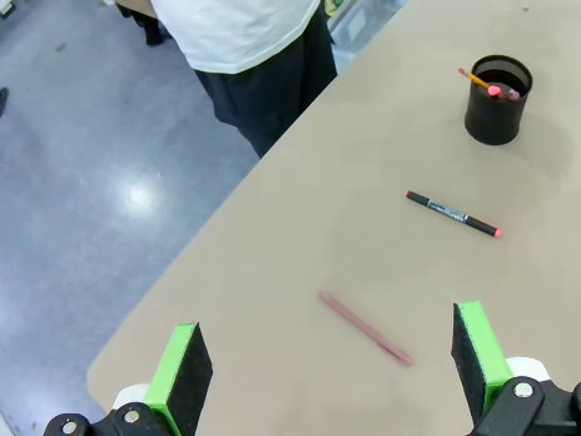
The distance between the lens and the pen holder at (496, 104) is 51.6 cm.
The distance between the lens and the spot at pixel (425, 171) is 60.0 cm.
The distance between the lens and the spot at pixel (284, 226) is 61.4 cm.
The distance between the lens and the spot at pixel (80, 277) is 178.7 cm.
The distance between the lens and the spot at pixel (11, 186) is 214.0 cm.
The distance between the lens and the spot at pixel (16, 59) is 271.4 cm.
